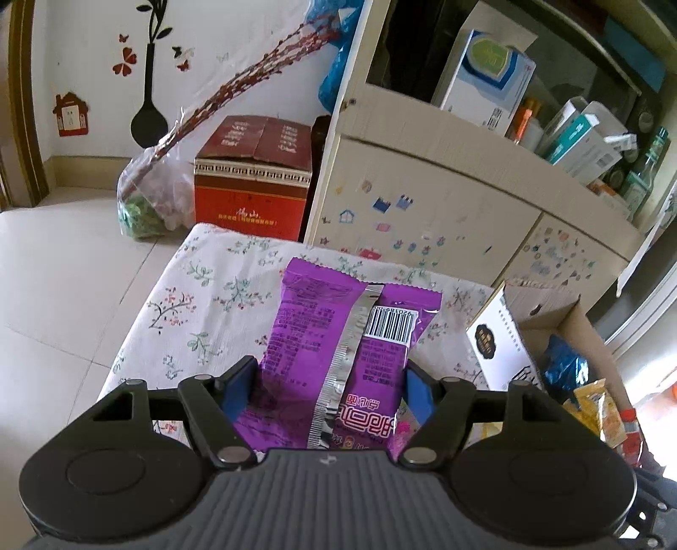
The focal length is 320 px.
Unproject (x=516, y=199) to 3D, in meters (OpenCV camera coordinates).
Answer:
(0.220, -0.107, 0.313)

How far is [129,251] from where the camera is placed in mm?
666

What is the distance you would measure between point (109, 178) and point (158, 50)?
44.2cm

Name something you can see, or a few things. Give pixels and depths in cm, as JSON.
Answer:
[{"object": "purple packet", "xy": [339, 360], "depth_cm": 13.3}]

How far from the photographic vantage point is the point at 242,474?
5.5 cm

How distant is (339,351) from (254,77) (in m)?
0.662

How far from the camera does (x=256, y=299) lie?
1.005 feet

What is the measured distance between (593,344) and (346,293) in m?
0.393

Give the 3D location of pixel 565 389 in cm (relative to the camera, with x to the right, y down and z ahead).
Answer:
(25.8, 10.7, 26.0)

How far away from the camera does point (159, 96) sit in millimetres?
629

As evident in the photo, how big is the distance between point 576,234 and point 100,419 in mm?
503

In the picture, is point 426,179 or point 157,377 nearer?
point 157,377

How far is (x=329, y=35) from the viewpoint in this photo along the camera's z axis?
513 millimetres

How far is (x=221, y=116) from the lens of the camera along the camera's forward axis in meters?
0.621

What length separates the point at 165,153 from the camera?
1.987 feet

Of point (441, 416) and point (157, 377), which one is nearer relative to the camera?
point (441, 416)

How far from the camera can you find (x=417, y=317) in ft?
0.471

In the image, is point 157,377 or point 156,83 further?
point 156,83
